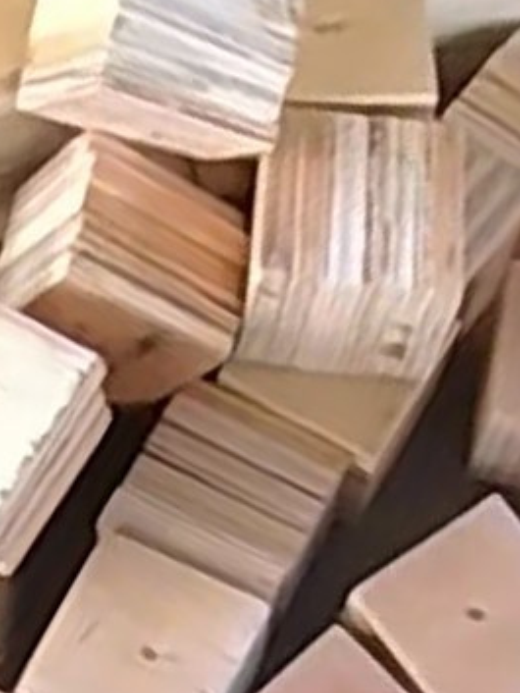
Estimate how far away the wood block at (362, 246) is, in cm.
74.2
